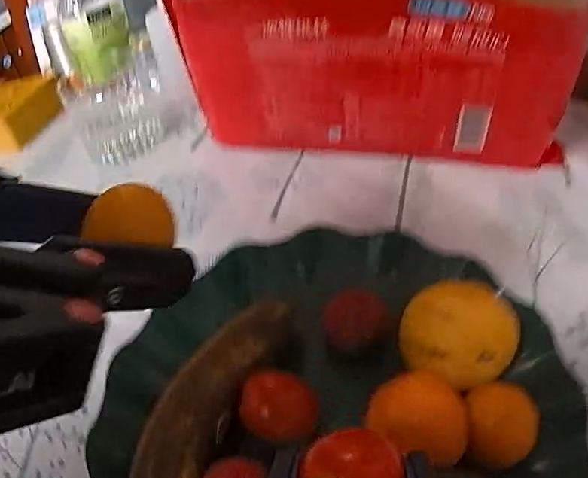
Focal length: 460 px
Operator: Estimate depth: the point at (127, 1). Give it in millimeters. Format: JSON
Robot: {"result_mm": 449}
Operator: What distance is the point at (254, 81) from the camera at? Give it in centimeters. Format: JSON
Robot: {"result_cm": 31.4}
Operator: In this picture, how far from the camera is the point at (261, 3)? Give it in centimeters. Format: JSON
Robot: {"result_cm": 26.0}
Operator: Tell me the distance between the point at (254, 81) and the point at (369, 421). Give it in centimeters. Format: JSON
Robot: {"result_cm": 24.0}
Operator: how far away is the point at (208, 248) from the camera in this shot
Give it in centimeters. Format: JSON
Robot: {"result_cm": 30.4}
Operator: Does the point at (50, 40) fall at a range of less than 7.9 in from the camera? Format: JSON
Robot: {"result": false}
